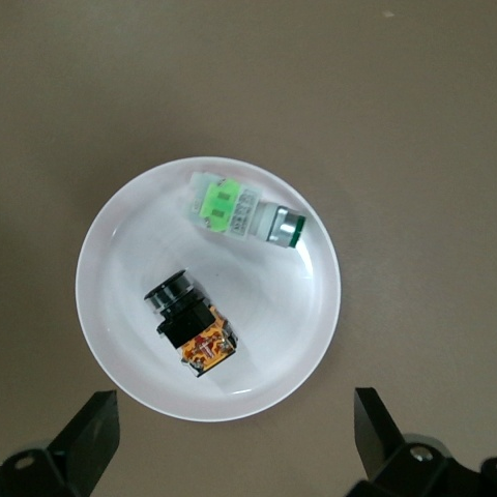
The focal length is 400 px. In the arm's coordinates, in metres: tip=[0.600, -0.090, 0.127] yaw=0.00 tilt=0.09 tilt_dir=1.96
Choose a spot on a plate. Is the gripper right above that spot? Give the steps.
Plate: at (276, 294)
Where the gripper would land: (251, 325)
Error right in the picture ≈ 0.018 m
Error up in the picture ≈ 0.023 m
Picture right, in the arm's axes = (cos(yaw), sin(yaw)) = (cos(0.00), sin(0.00)) = (1.000, 0.000)
Picture up, in the arm's axes = (-sin(yaw), cos(yaw)) = (0.000, 1.000)
Move = error right * picture right + error up * picture up = 0.018 * (1.000, 0.000) + 0.023 * (0.000, 1.000) = (0.018, 0.023) m
Target = tip + move = (0.600, -0.090) + (0.018, 0.023) = (0.618, -0.067) m
Distance to move = sqrt(0.018^2 + 0.023^2) = 0.029 m
Lined up (within 0.02 m)? 0.029 >= 0.02, so no
